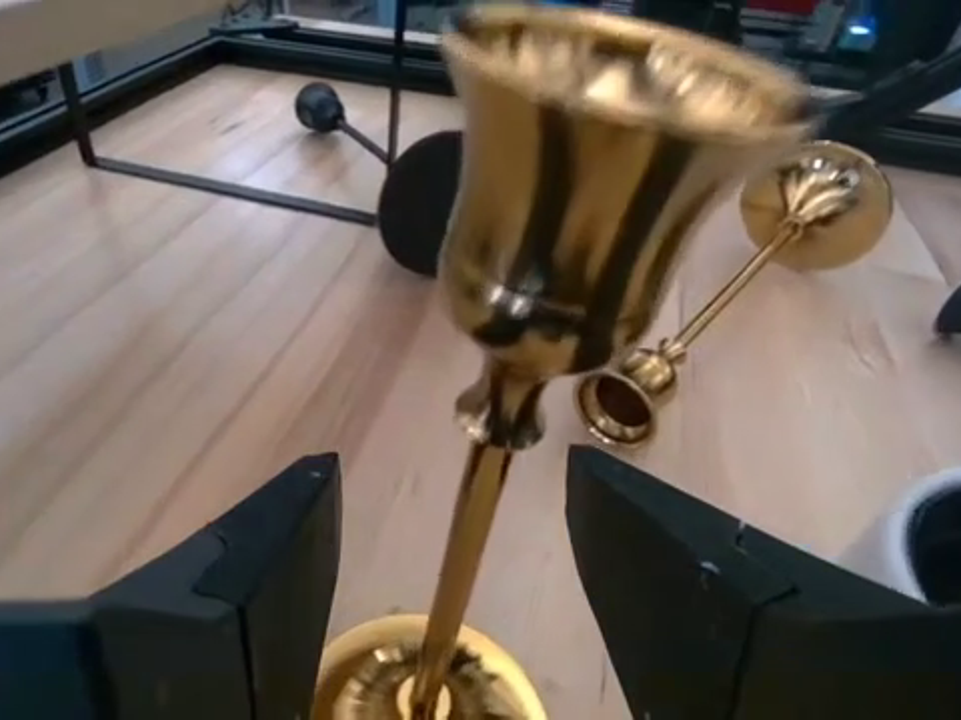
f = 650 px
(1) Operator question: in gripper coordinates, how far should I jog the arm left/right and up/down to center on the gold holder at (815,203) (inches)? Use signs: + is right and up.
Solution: [7.6, 0.9]
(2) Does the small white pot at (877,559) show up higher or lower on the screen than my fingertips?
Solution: lower
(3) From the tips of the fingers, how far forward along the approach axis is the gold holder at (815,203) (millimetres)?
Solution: 227
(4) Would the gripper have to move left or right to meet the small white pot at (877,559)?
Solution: right
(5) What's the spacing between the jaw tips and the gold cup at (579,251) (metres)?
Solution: 0.057
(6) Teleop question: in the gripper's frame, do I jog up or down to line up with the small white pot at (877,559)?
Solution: down
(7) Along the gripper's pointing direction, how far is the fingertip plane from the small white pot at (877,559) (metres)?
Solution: 0.009
